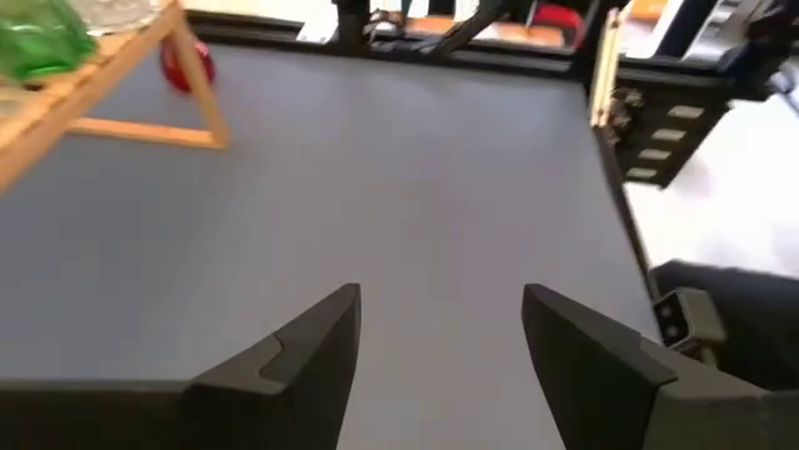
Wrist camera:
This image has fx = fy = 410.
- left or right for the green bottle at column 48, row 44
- Left.
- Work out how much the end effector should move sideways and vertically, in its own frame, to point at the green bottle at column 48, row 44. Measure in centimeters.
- 25.4 centimeters to the left and 8.1 centimeters up.
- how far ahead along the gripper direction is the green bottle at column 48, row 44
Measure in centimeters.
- 20.3 centimeters.
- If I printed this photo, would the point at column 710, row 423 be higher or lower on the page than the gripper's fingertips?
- Lower.
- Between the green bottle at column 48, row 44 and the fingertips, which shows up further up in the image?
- The green bottle at column 48, row 44.
